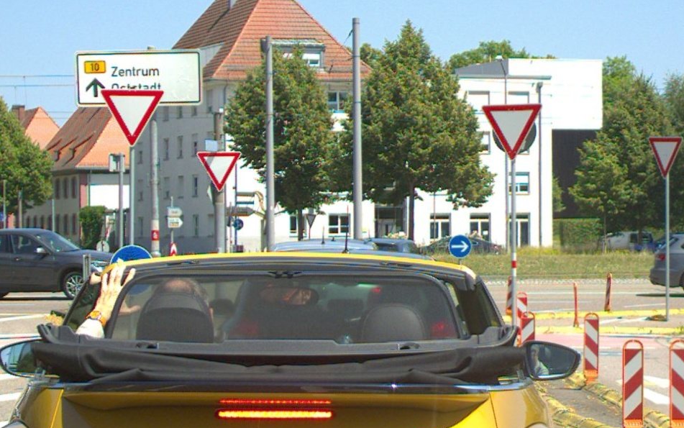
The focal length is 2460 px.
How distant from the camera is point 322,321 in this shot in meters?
7.31

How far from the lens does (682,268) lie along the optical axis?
53.3 meters

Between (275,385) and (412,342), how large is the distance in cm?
117

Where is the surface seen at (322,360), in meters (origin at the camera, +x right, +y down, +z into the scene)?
(-0.06, 0.43, 7.30)

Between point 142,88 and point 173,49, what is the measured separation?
2.43 feet

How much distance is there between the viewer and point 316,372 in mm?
6316

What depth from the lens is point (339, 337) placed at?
7.32m

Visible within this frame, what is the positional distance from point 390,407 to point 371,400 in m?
0.17

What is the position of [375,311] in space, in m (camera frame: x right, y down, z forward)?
(0.10, 0.29, 7.28)

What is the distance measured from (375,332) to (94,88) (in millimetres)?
28490

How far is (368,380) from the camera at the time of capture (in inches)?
246

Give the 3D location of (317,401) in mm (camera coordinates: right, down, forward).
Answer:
(-61, 468, 6206)

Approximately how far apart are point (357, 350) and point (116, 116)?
25.2 metres

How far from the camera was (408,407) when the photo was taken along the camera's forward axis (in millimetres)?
6124

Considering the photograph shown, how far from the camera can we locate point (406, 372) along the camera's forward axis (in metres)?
6.31

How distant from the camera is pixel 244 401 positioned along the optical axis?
20.3 ft

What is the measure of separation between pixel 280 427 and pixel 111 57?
3016cm

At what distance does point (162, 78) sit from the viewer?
36.0 metres
